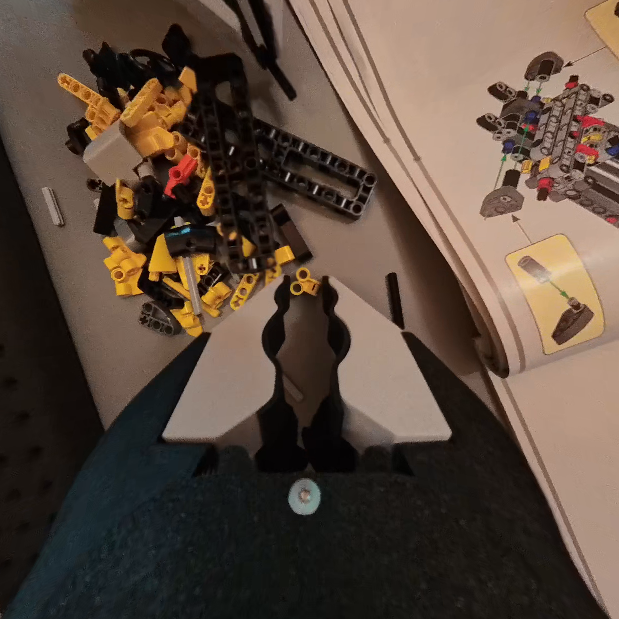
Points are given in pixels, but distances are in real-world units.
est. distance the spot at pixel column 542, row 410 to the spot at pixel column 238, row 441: 16.1 centimeters
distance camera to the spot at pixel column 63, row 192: 17.0 centimeters
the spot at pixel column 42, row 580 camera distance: 4.4 centimeters
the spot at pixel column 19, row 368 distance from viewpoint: 16.1 centimeters
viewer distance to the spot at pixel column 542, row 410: 14.4 centimeters
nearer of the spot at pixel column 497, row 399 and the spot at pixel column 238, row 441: The spot at pixel column 238, row 441
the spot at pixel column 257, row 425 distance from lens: 6.9 centimeters
